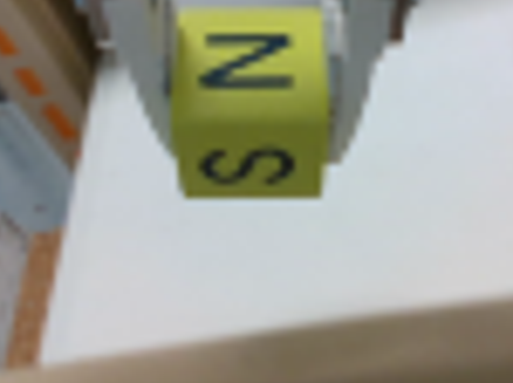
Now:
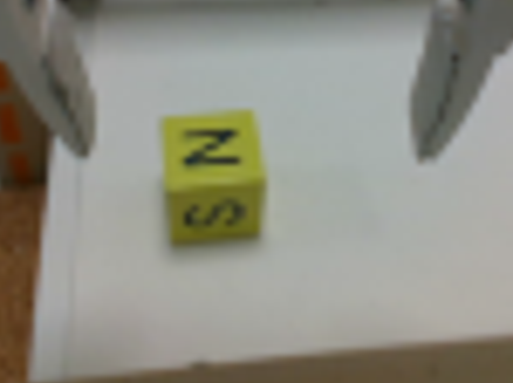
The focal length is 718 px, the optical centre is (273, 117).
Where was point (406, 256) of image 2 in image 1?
[348, 238]
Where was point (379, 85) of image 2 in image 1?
hidden
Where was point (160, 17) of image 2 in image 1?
hidden
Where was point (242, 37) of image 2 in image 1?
hidden
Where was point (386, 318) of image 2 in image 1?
[319, 297]
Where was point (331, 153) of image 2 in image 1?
hidden
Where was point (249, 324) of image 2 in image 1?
[199, 313]
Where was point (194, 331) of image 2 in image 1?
[154, 323]
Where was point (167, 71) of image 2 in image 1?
hidden
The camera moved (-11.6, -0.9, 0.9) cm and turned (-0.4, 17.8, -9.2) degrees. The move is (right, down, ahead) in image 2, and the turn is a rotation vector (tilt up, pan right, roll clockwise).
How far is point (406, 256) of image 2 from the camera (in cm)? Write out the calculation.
In image 1: (348, 238)
Lens distortion: small
Without the rotation = (348, 238) rotated by (0.4, -17.8, 9.2) degrees = (103, 228)
Parallax in x = 103 - 406 = -303 px
Pixels from centre = 103 - 273 = -170 px
Depth = (focal length * move right - pixels from centre * move ahead) / parallax = (718 * (-11.6) - (-170) * 0.9) / (-303) = (-8328.8 - (-153)) / (-303) = -8175.8 / (-303) = 27.0 cm
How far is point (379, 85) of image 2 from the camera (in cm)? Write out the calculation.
In image 1: hidden, so can't triangulate
Depth by eye ~ 32.7 cm
